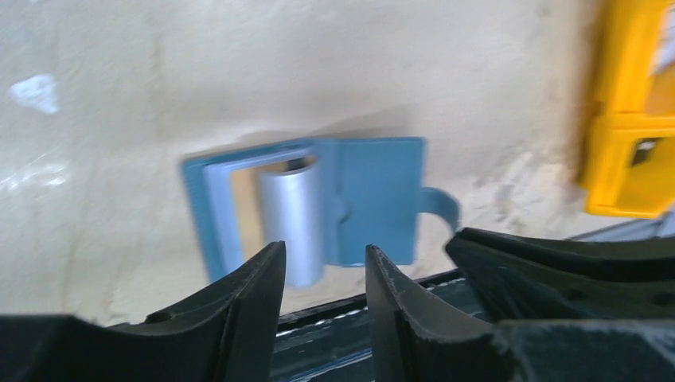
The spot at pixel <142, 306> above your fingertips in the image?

no

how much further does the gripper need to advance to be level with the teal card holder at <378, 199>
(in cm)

8.0 centimeters

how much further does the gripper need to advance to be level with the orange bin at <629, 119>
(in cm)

18.6 centimeters

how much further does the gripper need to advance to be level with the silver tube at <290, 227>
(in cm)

5.0 centimeters

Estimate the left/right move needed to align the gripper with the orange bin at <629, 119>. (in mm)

282 millimeters to the right

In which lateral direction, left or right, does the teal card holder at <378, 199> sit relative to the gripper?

right

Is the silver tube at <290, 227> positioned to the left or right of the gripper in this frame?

left

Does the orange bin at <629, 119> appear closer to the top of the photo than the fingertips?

yes

